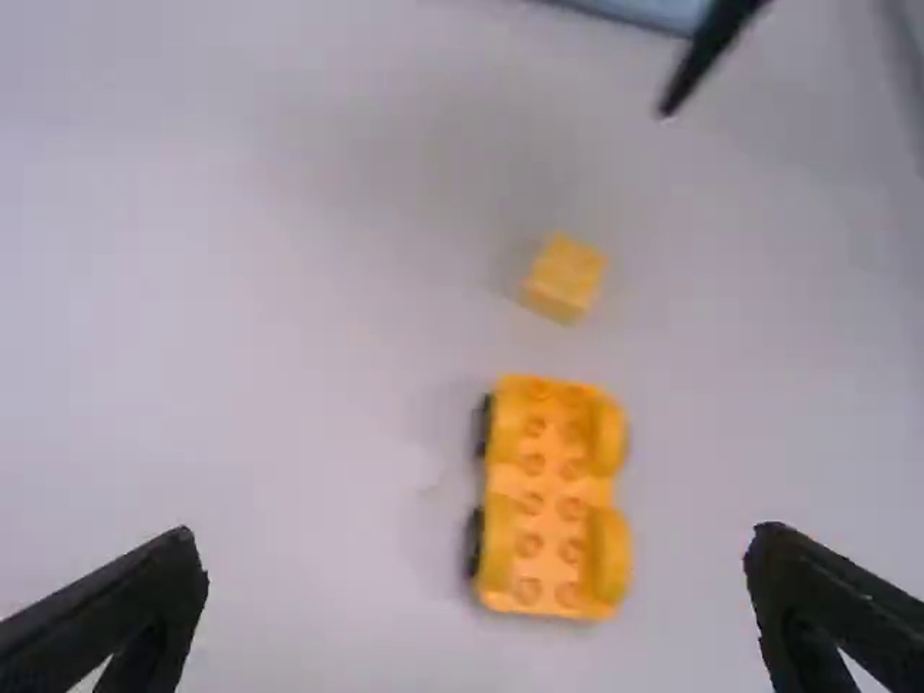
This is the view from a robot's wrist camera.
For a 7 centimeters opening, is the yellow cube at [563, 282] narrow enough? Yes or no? yes
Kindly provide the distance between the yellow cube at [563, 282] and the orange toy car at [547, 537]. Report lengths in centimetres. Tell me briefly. The yellow cube at [563, 282] and the orange toy car at [547, 537] are 12.4 centimeters apart.
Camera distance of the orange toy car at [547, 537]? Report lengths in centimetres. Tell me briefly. The orange toy car at [547, 537] lies at roughly 21.5 centimeters from the camera.
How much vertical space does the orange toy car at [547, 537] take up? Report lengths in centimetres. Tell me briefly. As it sits, the orange toy car at [547, 537] is 3.2 centimeters tall.
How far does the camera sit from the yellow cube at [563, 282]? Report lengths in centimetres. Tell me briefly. The yellow cube at [563, 282] sits 27.8 centimeters from the camera.
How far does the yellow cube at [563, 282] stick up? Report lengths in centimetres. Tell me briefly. The yellow cube at [563, 282] stands 1.9 centimeters high.
